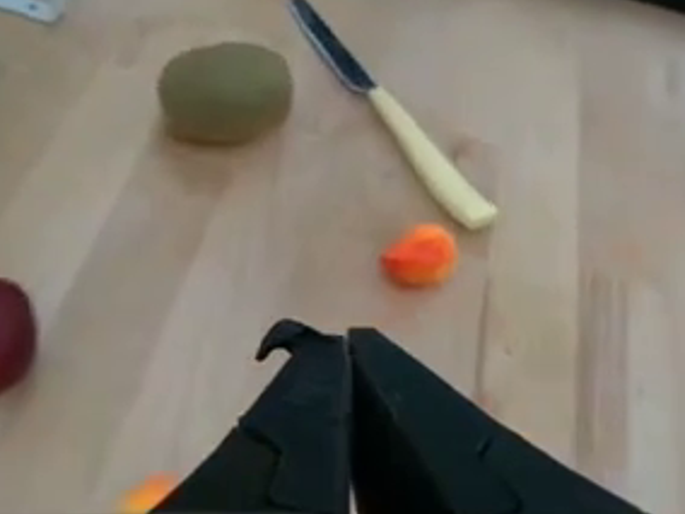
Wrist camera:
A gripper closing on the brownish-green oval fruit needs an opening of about 2.7 inches.
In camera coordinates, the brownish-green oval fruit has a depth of 15.9 inches.
